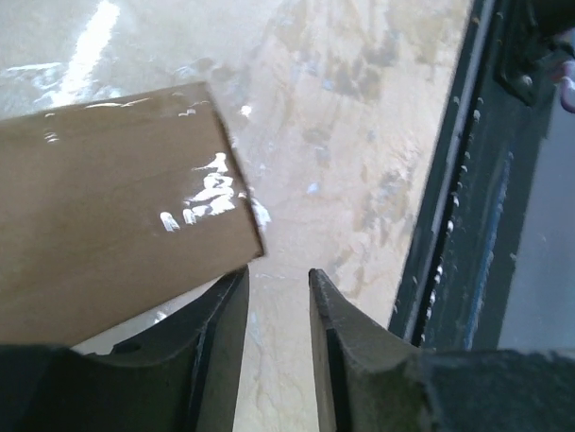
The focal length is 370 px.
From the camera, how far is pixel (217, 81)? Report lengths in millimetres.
224 mm

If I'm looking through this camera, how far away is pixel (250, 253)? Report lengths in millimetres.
124 mm

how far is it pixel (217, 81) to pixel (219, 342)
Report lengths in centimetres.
17.4 cm

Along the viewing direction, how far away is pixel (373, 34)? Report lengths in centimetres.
28.7 cm

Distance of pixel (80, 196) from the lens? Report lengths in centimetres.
9.9 cm

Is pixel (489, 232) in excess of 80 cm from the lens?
No

